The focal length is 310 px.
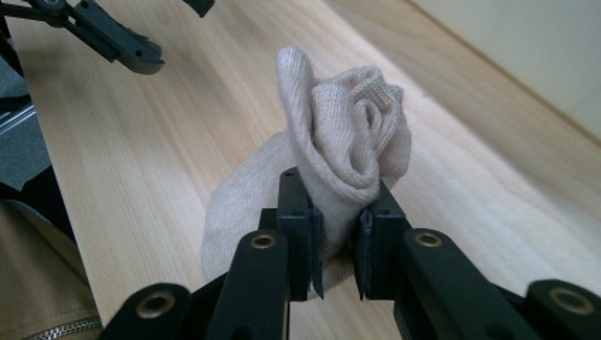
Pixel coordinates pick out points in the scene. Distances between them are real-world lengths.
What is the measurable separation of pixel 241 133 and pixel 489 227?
0.153 meters

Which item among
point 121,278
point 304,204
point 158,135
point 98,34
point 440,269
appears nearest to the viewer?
point 440,269

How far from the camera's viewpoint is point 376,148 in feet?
0.285

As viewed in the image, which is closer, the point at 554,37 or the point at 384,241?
the point at 384,241

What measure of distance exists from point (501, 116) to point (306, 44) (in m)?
0.133

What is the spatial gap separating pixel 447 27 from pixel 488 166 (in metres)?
0.096

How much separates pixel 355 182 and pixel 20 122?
151.8cm

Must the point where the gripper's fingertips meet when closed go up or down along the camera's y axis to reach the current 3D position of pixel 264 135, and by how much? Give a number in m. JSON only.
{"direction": "up", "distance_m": 0.029}

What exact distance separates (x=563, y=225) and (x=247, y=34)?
0.230 metres

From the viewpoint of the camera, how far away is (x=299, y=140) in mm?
76

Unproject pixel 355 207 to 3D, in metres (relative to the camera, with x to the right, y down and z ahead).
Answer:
(0.014, 0.010, 0.079)

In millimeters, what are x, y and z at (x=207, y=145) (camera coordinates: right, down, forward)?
(-61, -16, 205)

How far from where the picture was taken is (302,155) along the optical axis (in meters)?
0.077

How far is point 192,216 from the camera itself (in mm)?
189

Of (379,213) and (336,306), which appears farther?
(336,306)

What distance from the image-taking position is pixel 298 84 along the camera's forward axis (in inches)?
3.07

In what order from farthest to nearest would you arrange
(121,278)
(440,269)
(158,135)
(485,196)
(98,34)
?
(158,135) > (121,278) > (485,196) > (98,34) > (440,269)

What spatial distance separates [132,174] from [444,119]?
0.203 m

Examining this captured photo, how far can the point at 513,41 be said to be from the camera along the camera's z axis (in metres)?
0.164

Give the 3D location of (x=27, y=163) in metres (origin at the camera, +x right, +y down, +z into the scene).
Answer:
(-0.955, -0.021, 1.072)

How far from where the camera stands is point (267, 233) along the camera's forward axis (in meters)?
0.071

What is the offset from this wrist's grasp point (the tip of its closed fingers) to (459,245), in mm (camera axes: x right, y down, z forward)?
(73, 32, 44)

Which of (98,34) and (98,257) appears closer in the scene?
(98,34)

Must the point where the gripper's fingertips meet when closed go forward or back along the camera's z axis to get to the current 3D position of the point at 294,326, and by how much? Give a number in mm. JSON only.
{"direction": "forward", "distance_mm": 44}

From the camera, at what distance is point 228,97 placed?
0.216m

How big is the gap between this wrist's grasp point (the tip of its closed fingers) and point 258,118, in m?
0.108

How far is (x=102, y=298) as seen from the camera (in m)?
0.181
